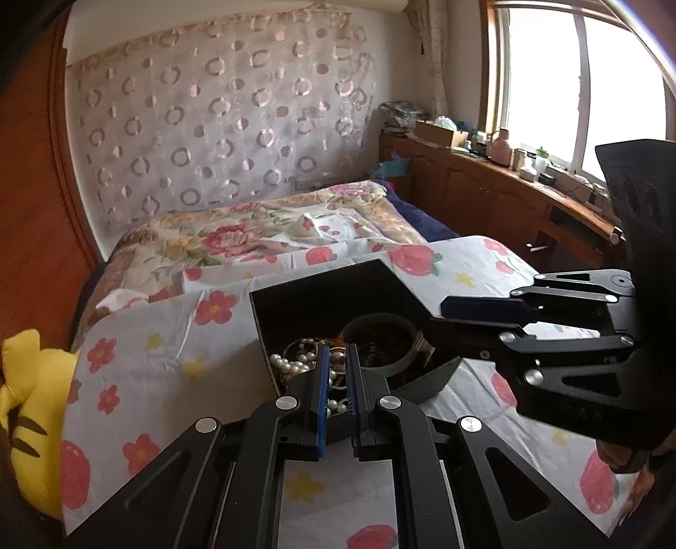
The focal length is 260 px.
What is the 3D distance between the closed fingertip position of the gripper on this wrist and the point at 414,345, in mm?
84

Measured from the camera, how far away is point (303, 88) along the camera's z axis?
4.806 feet

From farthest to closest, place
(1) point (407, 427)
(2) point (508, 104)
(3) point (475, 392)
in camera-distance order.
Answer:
(2) point (508, 104) > (3) point (475, 392) > (1) point (407, 427)

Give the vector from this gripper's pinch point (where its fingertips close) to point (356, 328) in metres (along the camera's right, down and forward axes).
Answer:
(0.017, 0.002, 0.099)

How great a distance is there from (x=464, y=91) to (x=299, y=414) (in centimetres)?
223.4

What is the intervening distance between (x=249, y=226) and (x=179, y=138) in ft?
3.599

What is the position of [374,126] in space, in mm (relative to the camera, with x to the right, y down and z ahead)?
(309, -1336, 1843)

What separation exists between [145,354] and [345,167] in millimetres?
2059

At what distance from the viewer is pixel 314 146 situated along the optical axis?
178.7 cm

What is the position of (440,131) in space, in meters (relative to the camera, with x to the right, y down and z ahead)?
(0.677, -1.029, 1.393)

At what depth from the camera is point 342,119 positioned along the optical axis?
5.598 feet

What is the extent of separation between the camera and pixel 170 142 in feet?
4.318

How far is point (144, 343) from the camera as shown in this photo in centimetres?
22.9

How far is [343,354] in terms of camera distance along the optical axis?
20.1cm

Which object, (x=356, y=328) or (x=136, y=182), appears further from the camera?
(x=136, y=182)

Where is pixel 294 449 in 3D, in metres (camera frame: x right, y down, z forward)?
(-0.012, 0.047, 0.064)

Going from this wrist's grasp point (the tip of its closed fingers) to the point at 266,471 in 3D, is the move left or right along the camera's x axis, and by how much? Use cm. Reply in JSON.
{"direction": "left", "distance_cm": 1.7}

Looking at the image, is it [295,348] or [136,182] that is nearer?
[295,348]

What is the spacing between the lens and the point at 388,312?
0.803 feet

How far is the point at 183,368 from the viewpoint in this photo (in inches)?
8.33

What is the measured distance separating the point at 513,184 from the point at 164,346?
1487 mm

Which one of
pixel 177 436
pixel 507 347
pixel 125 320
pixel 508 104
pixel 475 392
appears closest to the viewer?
pixel 507 347

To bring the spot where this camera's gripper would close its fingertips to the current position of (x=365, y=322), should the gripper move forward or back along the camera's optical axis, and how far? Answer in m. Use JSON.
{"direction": "forward", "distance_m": 0.101}

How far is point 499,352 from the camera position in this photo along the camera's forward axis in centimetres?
9.7

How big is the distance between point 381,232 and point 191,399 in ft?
2.893

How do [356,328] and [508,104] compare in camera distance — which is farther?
[508,104]

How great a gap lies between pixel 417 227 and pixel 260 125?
4.465 feet
